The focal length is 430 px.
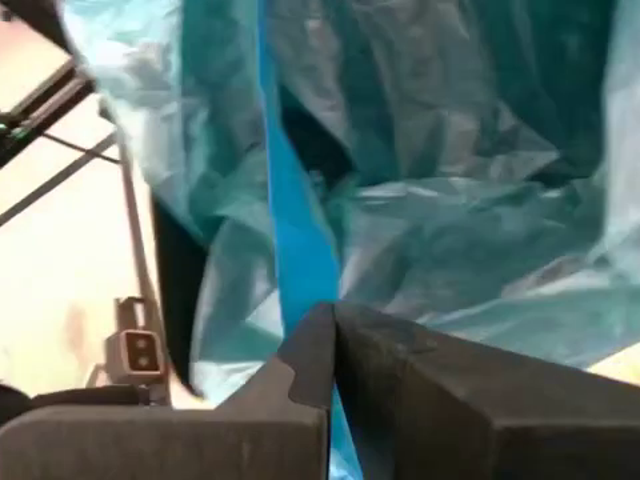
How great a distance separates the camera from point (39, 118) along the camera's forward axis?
64.7cm

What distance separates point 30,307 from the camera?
1803mm

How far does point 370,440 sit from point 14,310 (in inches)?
89.85

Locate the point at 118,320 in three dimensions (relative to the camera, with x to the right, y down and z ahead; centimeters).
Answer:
(-20.3, 8.1, 41.6)

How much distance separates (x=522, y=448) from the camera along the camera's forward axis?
0.042 m

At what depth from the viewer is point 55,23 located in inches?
20.45

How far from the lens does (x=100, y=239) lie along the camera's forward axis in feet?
5.648

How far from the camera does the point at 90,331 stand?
1.604 metres

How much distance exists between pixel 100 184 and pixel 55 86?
1298 millimetres

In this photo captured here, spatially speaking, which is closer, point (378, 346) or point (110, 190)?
point (378, 346)

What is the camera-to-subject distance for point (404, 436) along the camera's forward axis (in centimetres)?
6.5

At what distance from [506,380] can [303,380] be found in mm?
27

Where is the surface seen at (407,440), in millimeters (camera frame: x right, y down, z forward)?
(13, 29, 64)

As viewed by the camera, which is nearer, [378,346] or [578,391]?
[578,391]

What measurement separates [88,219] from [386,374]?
199.9 centimetres

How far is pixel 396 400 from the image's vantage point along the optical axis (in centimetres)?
6.7

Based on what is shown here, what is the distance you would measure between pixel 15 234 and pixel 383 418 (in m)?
2.465

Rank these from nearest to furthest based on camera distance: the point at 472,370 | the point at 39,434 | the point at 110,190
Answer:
1. the point at 39,434
2. the point at 472,370
3. the point at 110,190

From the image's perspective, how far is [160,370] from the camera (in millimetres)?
416

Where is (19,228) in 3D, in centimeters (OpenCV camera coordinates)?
(-148.3, -5.6, 200.5)

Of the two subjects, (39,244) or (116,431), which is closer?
(116,431)

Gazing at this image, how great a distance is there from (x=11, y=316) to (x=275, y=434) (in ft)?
7.574

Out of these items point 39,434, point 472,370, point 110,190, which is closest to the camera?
point 39,434
